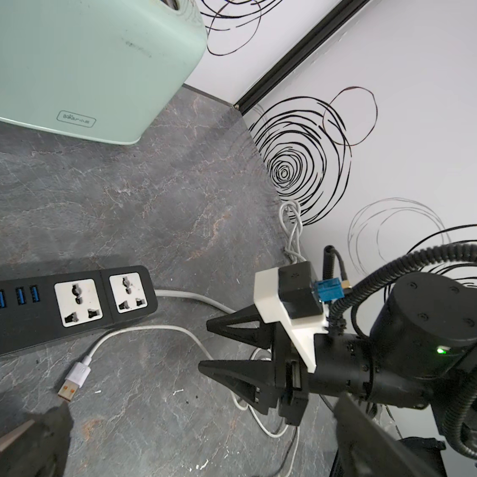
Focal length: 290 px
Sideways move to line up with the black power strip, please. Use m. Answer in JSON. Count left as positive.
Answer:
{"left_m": 0.112}
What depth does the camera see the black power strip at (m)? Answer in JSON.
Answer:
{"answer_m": 0.221}
